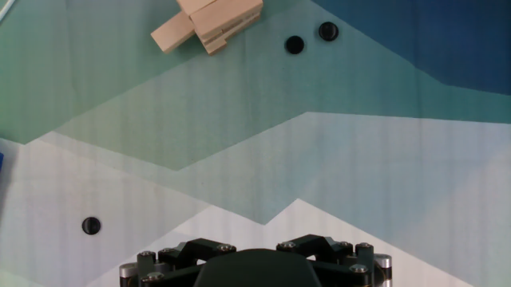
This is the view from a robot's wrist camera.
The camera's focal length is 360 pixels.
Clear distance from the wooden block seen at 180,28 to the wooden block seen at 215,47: 0.7 inches
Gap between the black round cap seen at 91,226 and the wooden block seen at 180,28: 8.6 inches
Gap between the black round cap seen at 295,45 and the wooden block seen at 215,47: 2.8 inches
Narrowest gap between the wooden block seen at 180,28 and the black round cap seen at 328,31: 5.8 inches
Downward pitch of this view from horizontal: 89°
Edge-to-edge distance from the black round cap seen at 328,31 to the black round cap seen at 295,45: 0.8 inches
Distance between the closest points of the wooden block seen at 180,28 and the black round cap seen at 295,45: 4.3 inches
